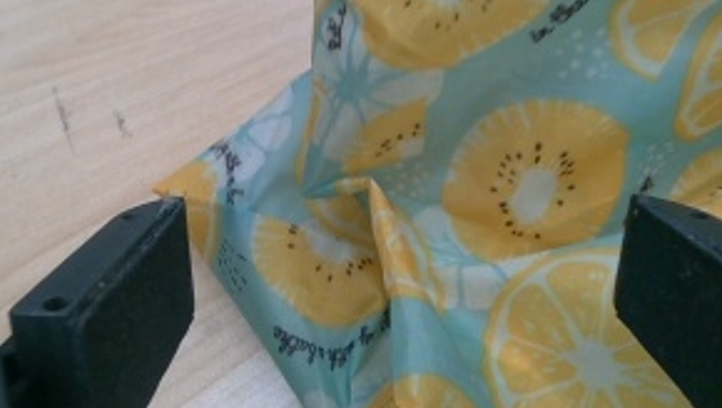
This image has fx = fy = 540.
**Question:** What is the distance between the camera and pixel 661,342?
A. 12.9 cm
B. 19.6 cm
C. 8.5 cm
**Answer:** C

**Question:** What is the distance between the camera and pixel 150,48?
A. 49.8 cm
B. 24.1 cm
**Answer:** B

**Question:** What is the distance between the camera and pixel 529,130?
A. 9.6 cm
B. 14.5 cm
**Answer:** B

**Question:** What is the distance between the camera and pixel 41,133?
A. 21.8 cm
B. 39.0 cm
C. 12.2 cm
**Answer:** A

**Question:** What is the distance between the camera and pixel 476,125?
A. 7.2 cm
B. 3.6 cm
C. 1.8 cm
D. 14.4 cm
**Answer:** D

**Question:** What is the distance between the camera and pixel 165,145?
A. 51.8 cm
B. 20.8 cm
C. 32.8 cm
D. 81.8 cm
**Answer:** B

